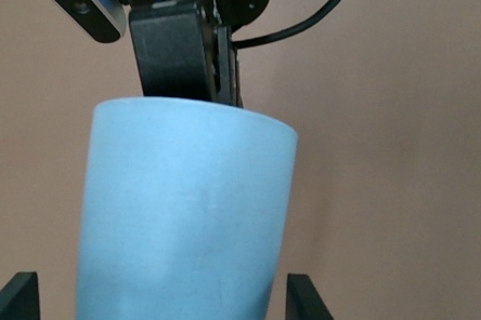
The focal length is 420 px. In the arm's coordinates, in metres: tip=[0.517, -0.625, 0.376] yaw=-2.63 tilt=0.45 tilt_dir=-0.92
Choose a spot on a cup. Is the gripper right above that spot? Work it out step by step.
Cup: at (185, 243)
Spot straight below the gripper: (162, 299)
Gap right in the image ≈ 0.011 m
Gap up in the image ≈ 0.018 m
Image right, in the arm's axes = (cos(yaw), sin(yaw)) = (cos(-2.63), sin(-2.63)) = (-0.872, -0.490)
Image up, in the arm's axes = (-sin(yaw), cos(yaw)) = (0.490, -0.872)
Move = gap right × image right + gap up × image up = 0.011 × (-0.872, -0.490) + 0.018 × (0.490, -0.872) = (-0.001, -0.021) m
New position = tip + move = (0.517, -0.625) + (-0.001, -0.021) = (0.516, -0.646) m
Length of the move = √((-0.001)² + (-0.021)²) = 0.021 m
Lined up (within 0.02 m)? 0.021 ≥ 0.02, so no
